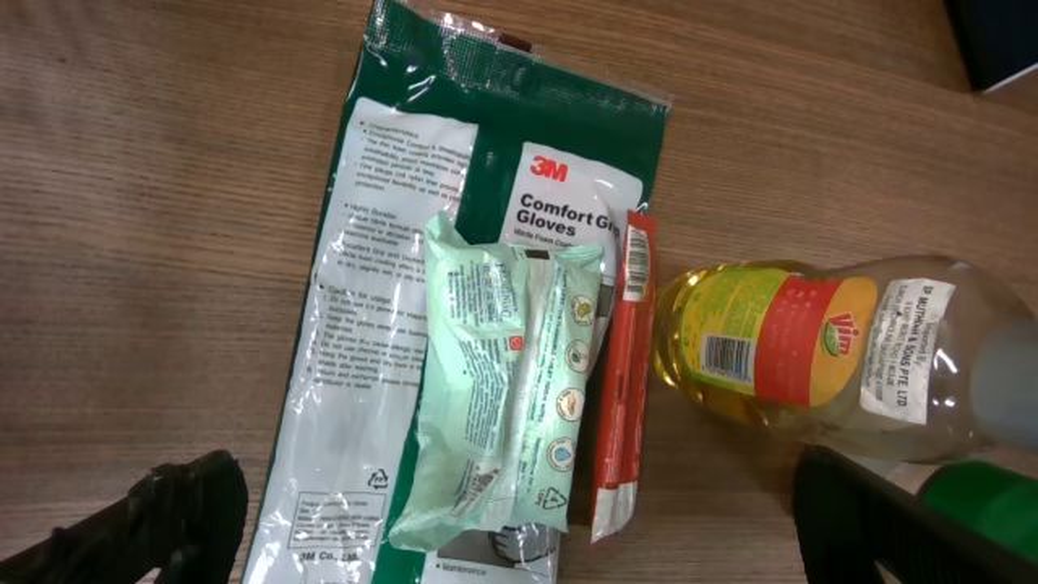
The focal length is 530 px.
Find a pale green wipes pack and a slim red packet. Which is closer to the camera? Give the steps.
Pale green wipes pack: at (513, 292), depth ≈ 19.5 cm
Slim red packet: at (621, 416), depth ≈ 23.2 cm
Comparison: 19.5 < 23.2
Closer: pale green wipes pack
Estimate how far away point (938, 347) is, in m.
0.139
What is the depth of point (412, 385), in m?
0.216
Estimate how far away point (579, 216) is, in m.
0.228
